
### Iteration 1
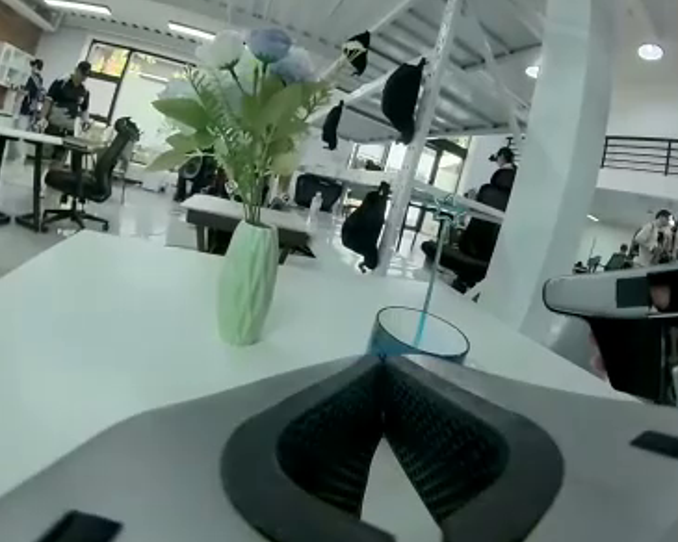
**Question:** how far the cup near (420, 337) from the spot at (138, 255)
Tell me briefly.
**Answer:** I'd say 47.3 cm.

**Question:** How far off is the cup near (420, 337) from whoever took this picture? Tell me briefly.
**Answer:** Roughly 24.6 cm.


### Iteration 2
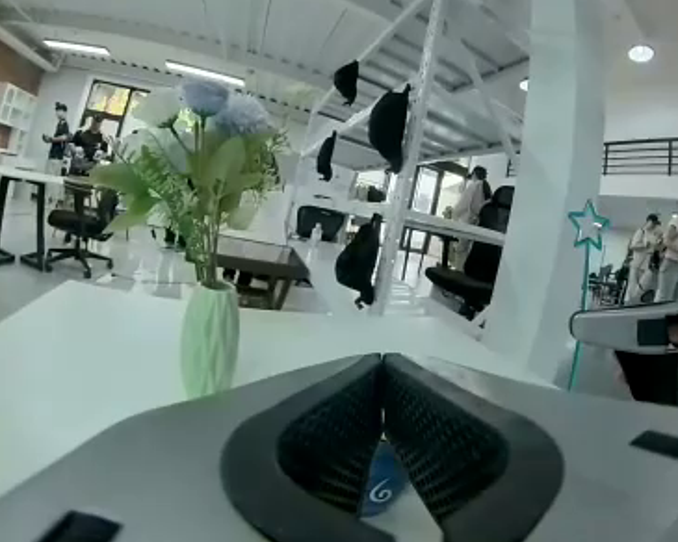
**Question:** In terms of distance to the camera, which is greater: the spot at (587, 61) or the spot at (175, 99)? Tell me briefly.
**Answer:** The spot at (587, 61) is more distant.

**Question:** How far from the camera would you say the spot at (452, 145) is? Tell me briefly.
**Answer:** About 135.3 cm from the camera.

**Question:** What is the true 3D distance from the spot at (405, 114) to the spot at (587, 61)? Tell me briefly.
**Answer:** It comes to 78.2 cm.

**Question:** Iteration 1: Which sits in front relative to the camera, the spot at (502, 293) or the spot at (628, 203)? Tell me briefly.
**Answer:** The spot at (502, 293) is in front.

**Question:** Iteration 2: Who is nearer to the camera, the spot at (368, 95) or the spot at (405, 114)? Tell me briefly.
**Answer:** Going with the spot at (405, 114).

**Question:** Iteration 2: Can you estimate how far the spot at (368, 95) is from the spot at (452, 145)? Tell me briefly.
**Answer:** roughly 94.5 cm

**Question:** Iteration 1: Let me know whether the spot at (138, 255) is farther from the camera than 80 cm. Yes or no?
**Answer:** no

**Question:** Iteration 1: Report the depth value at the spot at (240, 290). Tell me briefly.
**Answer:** Estimated at 27.4 cm.

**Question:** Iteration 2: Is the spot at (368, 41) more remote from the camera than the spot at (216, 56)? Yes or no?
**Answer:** no

